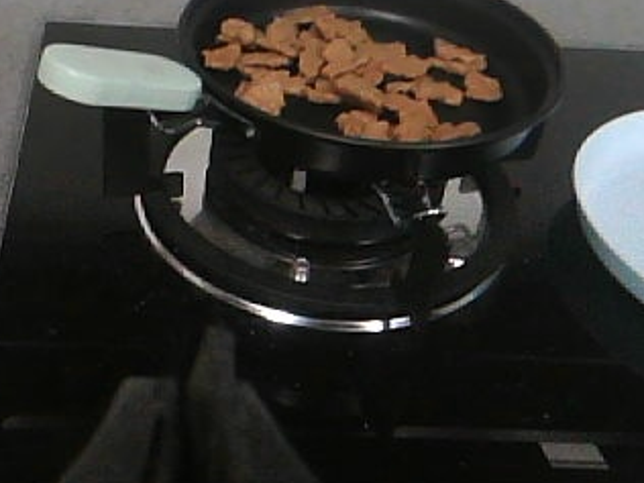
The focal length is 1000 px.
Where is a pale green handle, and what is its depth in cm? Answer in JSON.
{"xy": [84, 74], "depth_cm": 33.4}
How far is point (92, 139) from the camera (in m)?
0.51
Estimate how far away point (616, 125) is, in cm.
50.9
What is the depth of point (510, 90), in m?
0.44
